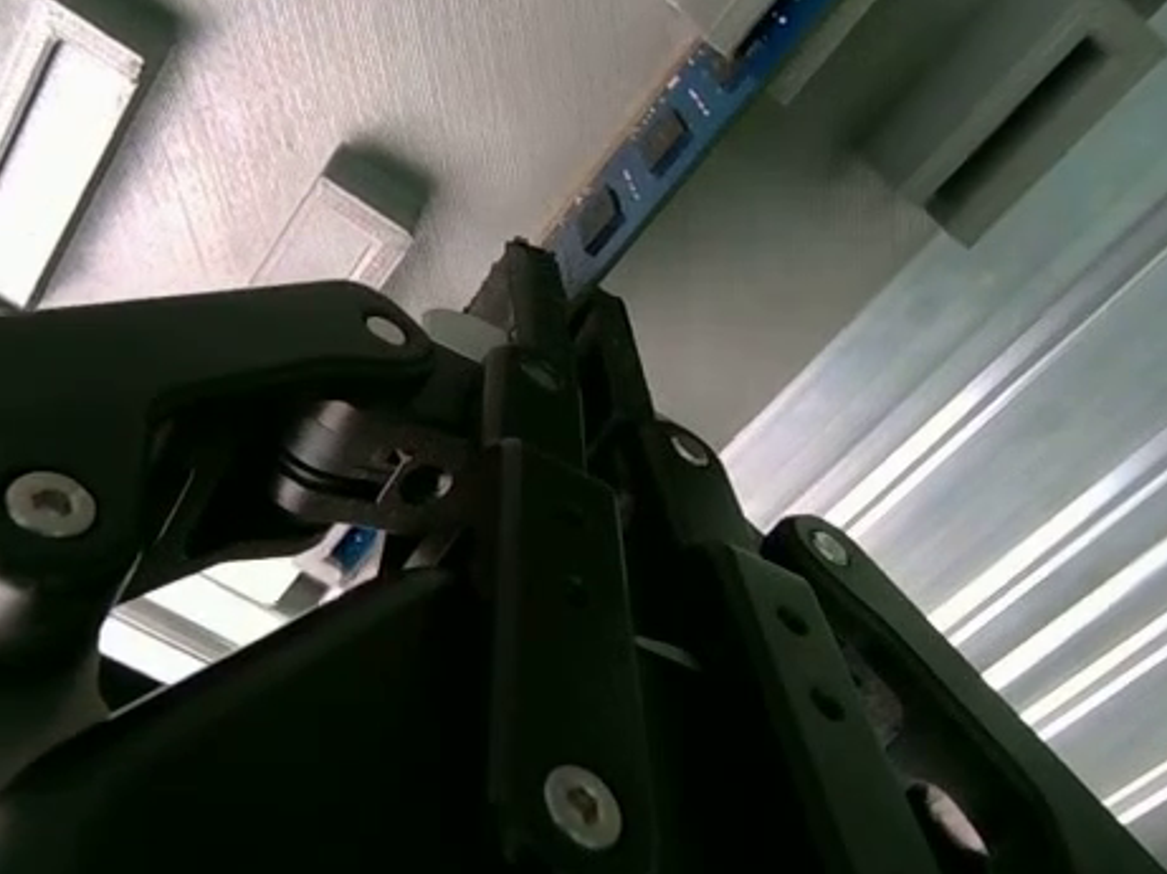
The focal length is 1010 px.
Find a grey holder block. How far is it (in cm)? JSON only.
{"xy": [1056, 49], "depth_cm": 12.9}
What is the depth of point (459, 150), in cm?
16.3
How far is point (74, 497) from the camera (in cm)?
7.5
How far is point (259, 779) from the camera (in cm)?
6.6
